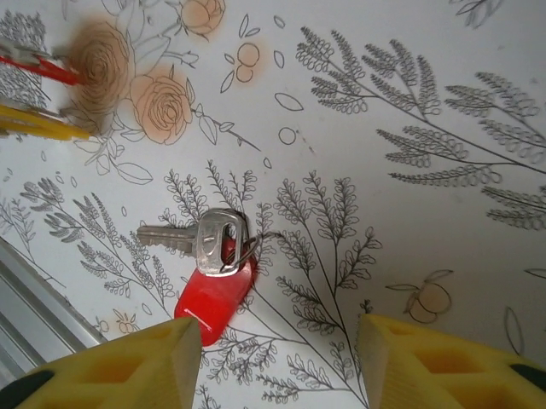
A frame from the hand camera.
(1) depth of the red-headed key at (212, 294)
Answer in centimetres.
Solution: 12.7cm
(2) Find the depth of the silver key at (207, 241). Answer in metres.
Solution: 0.126m
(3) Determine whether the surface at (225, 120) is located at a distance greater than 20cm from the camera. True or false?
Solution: False
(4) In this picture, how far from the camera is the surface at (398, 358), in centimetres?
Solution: 6.6cm
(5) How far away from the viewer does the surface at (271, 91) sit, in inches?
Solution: 4.5in
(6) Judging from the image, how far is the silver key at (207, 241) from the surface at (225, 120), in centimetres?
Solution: 4.6cm
